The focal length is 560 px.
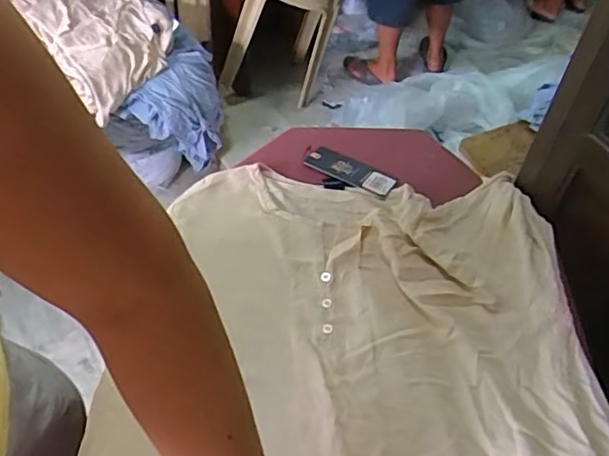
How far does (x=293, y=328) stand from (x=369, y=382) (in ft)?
0.30

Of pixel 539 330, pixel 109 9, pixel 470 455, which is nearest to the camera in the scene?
pixel 470 455

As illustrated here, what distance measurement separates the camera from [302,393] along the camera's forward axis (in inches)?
20.52

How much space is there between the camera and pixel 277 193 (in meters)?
0.69

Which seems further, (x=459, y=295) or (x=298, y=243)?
(x=298, y=243)

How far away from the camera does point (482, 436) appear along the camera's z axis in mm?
490

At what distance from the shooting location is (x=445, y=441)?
0.49 metres

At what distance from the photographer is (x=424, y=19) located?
228.3cm

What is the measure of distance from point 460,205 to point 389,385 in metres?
0.25

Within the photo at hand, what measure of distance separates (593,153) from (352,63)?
1692mm

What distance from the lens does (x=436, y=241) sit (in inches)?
24.23

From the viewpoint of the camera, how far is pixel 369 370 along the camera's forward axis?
537 mm

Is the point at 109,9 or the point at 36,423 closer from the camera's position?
the point at 36,423

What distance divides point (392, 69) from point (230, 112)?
740mm

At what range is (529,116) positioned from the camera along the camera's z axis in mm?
1324

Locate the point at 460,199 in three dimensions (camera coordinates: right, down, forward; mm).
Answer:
(188, -35, 676)

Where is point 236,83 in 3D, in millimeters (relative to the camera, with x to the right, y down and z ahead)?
(-283, -605, 2343)

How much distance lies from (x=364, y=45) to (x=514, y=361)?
1.94 metres

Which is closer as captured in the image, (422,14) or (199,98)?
(199,98)

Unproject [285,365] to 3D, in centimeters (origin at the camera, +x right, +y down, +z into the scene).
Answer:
(-1.8, 13.2, 53.9)

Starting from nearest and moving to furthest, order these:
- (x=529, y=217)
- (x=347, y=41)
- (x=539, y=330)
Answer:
1. (x=539, y=330)
2. (x=529, y=217)
3. (x=347, y=41)

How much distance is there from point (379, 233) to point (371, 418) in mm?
206

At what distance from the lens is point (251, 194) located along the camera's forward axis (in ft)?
2.29
